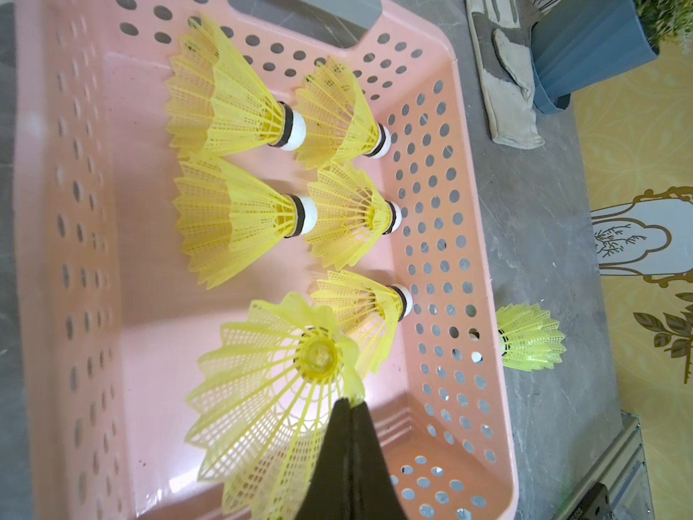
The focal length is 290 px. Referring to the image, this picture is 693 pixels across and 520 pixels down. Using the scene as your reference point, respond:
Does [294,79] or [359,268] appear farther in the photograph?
[359,268]

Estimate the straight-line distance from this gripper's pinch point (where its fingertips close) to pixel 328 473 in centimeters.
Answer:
3.1

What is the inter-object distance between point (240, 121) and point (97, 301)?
10.1cm

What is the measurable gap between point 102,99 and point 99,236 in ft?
0.24

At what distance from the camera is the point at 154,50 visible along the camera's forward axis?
0.510ft

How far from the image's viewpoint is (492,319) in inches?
7.41

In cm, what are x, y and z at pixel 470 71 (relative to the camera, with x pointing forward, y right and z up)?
(35.8, 15.6, 22.1)

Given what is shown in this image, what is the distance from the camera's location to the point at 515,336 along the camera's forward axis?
0.28 metres

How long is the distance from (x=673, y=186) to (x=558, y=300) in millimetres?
315

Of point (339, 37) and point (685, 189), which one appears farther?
point (685, 189)

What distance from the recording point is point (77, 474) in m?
0.09

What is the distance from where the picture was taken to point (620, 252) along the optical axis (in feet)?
1.83

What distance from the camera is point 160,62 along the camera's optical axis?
16.3cm

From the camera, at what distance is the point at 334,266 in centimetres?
21.1

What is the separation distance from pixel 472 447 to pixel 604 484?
1.297 ft

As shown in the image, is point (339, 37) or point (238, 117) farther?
point (339, 37)

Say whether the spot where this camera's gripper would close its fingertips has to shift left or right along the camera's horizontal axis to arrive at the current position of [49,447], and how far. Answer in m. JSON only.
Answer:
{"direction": "left", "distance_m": 0.077}

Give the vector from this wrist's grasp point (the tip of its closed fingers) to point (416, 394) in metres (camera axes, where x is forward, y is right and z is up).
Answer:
(0.146, 0.058, -0.055)

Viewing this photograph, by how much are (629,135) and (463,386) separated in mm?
632

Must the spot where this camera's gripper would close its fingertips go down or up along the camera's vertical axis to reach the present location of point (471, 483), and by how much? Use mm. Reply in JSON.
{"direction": "down", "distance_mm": 91}

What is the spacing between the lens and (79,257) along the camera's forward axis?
0.10 meters

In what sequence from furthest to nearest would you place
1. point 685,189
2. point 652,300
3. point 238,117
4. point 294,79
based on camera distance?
point 652,300
point 685,189
point 294,79
point 238,117

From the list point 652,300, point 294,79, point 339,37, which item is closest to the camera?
point 339,37

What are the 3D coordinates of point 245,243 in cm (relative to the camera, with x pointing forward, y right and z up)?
(14.1, -4.9, 0.8)

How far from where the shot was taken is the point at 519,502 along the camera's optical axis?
0.33 meters

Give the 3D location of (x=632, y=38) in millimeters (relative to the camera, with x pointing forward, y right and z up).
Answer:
(348, 350, 254)

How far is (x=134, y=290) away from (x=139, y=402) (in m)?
0.05
